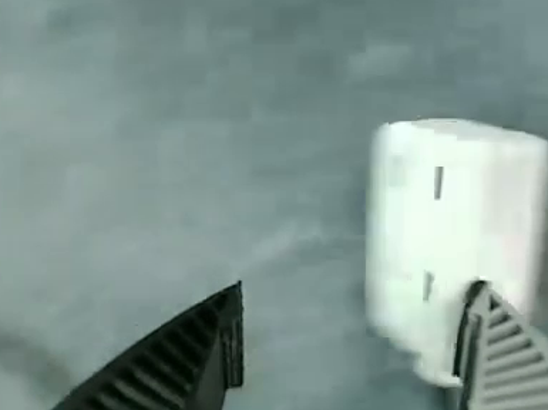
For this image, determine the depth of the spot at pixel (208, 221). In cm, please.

17.3

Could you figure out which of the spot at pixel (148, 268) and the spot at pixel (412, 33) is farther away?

spot at pixel (148, 268)

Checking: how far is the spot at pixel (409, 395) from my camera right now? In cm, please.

15.9

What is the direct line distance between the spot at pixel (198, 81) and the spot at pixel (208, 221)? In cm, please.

3.7

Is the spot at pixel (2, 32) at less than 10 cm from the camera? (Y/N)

N.

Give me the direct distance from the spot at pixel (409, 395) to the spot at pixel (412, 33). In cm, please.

8.7

